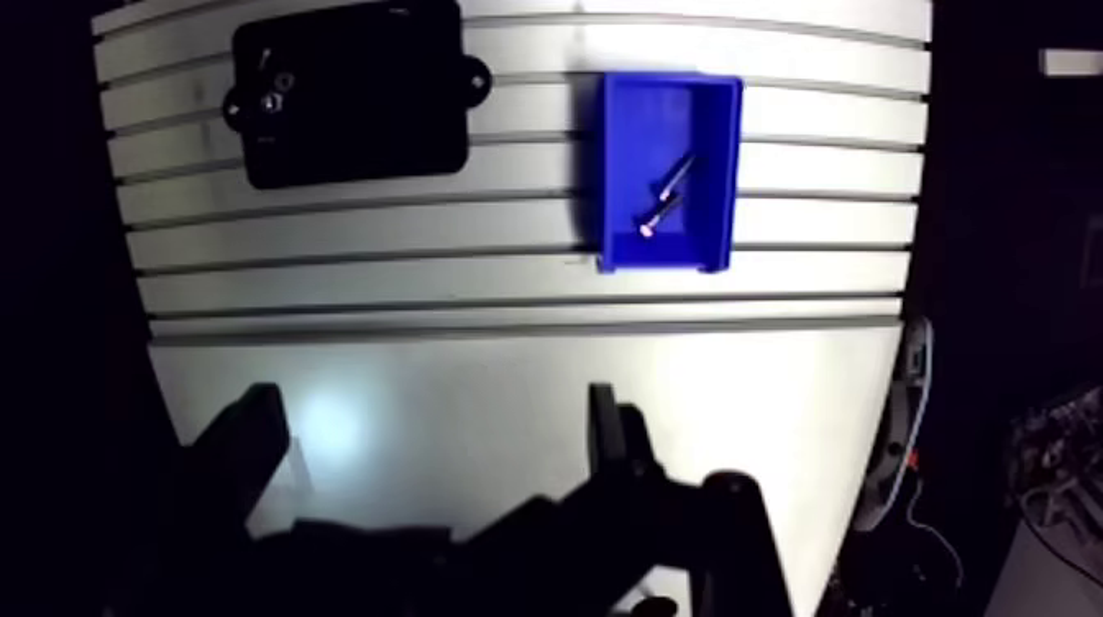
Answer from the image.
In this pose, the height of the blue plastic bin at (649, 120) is 7 centimetres.
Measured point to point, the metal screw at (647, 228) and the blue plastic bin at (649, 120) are 9 centimetres apart.
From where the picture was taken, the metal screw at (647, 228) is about 53 centimetres away.
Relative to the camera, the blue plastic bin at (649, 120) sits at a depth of 50 centimetres.
